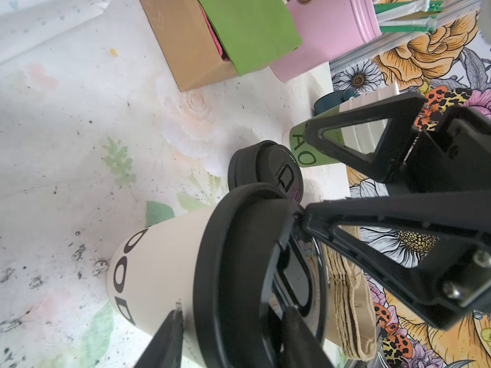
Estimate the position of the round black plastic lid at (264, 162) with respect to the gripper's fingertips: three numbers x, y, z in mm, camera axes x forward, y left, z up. 166, -35, 74
